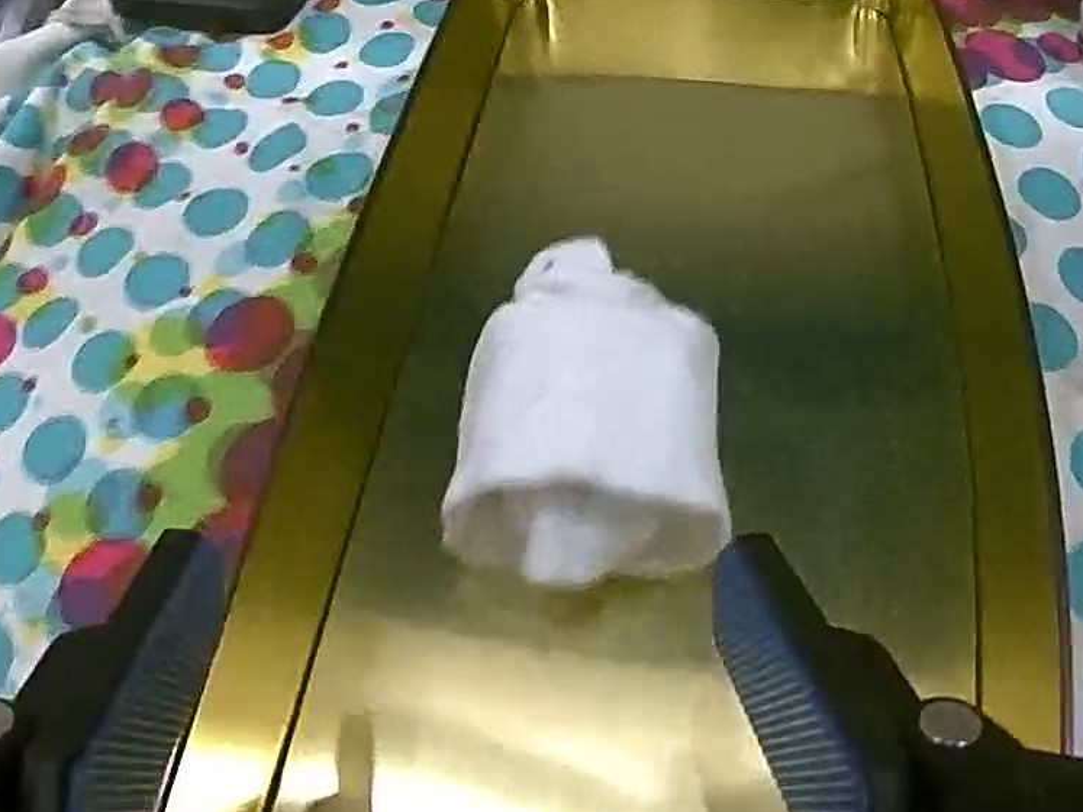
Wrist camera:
How wide is the white rolled cloth at <590, 418> from the gripper's point of view?

I'd put it at 2.1 inches.

Length of the white rolled cloth at <590, 418> (longest side)?

close to 3.0 inches

I need the actual distance from the white rolled cloth at <590, 418> to the gold tin tray at <989, 229>, not the on-screen one.

About 4.3 inches apart.

Depth reading at the white rolled cloth at <590, 418>?

6.7 inches.

